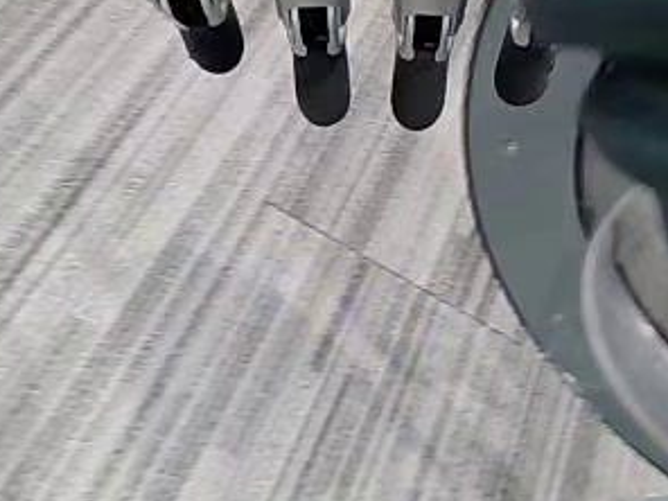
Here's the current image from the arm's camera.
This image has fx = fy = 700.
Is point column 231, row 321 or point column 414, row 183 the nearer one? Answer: Point column 231, row 321 is the nearer one.
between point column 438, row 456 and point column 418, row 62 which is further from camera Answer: It would be point column 438, row 456.
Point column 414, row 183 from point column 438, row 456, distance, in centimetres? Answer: I'd say 25.0 centimetres.
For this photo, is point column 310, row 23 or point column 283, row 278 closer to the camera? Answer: Point column 310, row 23 is closer.
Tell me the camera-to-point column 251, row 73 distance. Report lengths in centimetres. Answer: 66.1 centimetres.
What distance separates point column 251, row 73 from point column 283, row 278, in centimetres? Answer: Looks like 20.4 centimetres.
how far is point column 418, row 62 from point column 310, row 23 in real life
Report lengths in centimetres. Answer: approx 2.7 centimetres
